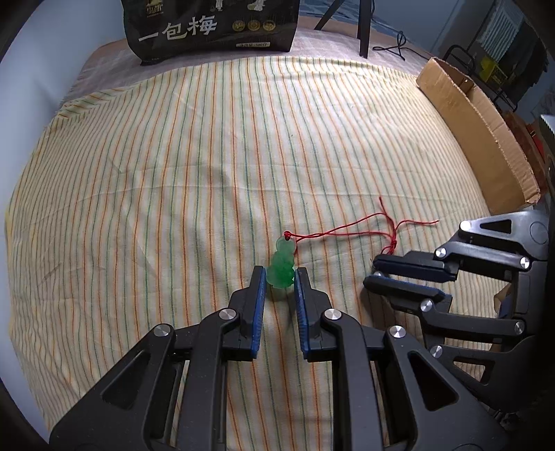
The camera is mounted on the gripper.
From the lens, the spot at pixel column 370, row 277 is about 5.0 in away.
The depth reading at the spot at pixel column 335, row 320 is 2.9 in.
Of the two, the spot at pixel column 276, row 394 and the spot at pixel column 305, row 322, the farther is the spot at pixel column 276, row 394.
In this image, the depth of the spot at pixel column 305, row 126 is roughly 6.9 in.
